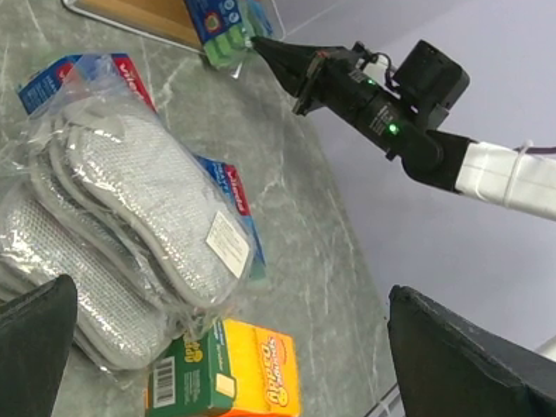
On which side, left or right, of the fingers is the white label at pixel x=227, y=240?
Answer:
left
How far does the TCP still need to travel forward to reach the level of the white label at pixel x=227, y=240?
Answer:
15.5 cm
